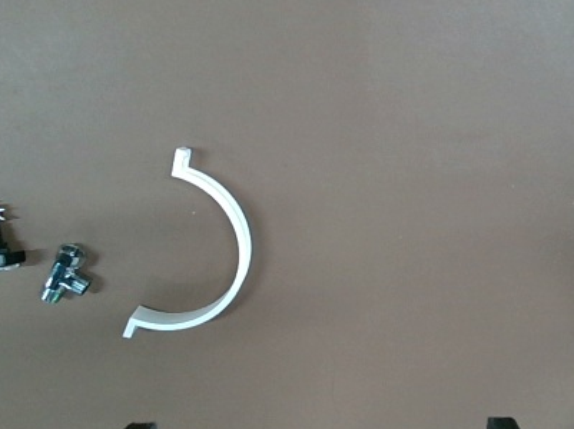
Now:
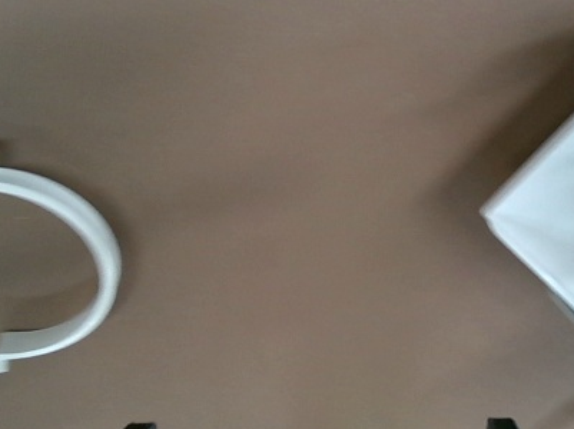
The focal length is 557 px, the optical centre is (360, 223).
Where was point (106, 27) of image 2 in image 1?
[306, 87]
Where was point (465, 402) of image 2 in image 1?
out of view
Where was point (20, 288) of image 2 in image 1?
[168, 271]
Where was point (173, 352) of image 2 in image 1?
[262, 368]
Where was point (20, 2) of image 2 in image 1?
[257, 59]
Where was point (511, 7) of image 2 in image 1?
out of view
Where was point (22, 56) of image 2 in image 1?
[243, 94]
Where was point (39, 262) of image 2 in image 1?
[191, 253]
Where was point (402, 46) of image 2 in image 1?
[517, 149]
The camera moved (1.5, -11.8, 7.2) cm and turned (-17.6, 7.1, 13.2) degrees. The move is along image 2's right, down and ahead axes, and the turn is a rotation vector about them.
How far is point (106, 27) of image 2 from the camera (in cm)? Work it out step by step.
Same point in image 1: (306, 87)
Lens distortion: small
Corrected for the turn = (306, 87) rotated by (17.6, -7.1, -13.2) degrees = (166, -92)
Parallax in y = -92 - 27 = -119 px
Pixels from centre = -92 - 223 = -315 px
Depth = (focal length * move down - pixels from centre * move ahead) / parallax = (557 * (-11.8) - (-315) * 7.2) / (-119) = (-6572.6 - (-2268)) / (-119) = -4304.6 / (-119) = 36.2 cm
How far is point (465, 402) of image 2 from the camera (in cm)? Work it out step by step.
Same point in image 1: out of view, so can't triangulate
Depth by eye ~ 63.1 cm
